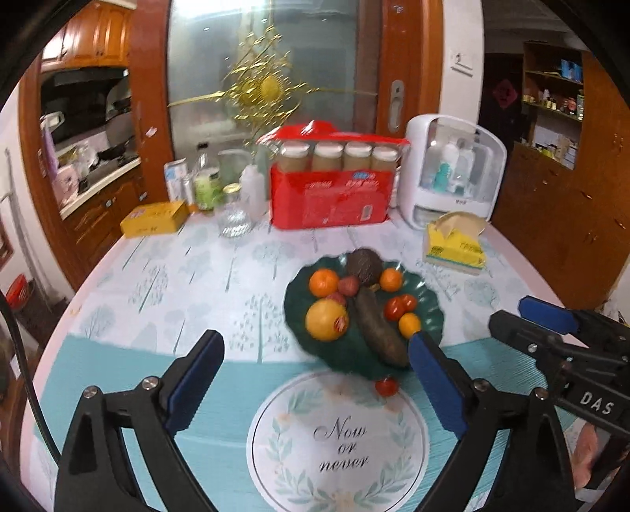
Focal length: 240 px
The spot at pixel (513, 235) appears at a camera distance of 1606 millimeters.
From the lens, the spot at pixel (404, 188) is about 562 millimeters away.
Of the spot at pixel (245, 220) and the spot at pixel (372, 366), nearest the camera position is the spot at pixel (372, 366).
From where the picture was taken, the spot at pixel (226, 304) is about 368 millimeters away.
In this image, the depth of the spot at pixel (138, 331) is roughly 306 millimeters.
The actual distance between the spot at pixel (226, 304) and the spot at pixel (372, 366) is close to 240 millimeters.
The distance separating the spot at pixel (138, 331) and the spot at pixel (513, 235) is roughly 2473 millimeters.
